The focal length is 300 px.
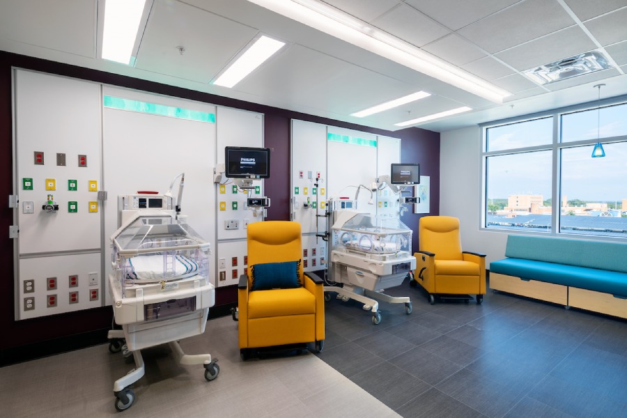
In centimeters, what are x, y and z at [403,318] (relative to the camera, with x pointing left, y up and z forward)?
(-111, -135, 372)

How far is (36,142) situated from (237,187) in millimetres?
2008

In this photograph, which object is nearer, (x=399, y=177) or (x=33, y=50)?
(x=33, y=50)

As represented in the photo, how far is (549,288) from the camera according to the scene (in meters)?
4.17

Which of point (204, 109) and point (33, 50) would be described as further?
point (204, 109)

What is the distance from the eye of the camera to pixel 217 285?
12.8 feet

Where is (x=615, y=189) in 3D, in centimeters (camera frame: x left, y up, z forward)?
(-450, 29, 448)

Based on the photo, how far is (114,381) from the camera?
8.16ft

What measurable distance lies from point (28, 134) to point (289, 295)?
9.39 ft

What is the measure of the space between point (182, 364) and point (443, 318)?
9.79 ft

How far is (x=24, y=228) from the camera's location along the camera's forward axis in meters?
2.80

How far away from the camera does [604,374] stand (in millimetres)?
2514

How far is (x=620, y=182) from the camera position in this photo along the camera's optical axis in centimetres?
445

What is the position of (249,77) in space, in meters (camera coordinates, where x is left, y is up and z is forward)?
(0.69, 1.43, 3.28)

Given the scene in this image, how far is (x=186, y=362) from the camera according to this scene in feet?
8.07

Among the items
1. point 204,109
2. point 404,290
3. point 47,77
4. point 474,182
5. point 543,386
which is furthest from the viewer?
point 474,182

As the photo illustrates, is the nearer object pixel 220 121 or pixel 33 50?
pixel 33 50

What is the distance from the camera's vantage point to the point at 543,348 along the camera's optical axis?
9.69 feet

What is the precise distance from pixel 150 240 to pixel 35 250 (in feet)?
3.84

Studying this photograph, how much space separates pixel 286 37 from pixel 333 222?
2.63 meters

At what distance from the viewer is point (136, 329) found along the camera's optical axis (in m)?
2.16

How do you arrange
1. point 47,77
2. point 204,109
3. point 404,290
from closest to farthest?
point 47,77, point 204,109, point 404,290

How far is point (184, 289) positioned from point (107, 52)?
7.43 feet
